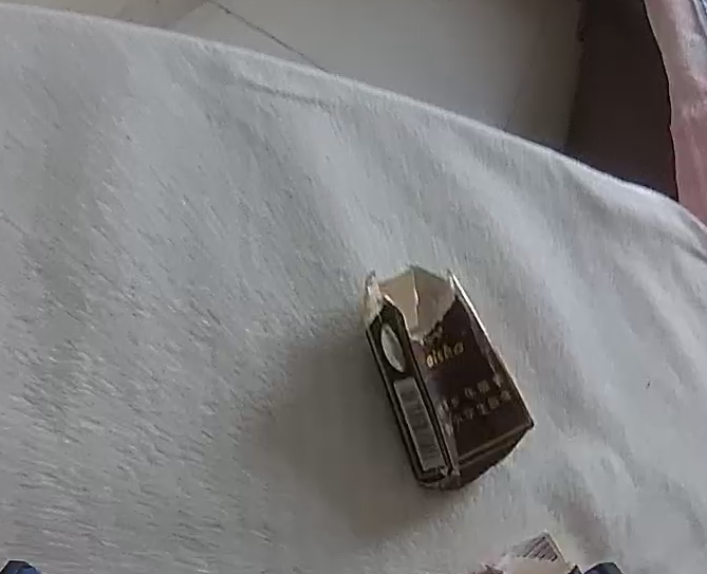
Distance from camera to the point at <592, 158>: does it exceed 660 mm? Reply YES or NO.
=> YES
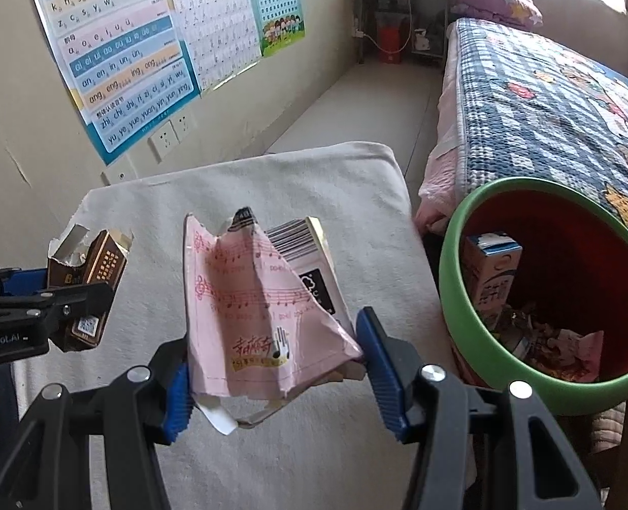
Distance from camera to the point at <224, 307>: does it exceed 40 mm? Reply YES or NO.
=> YES
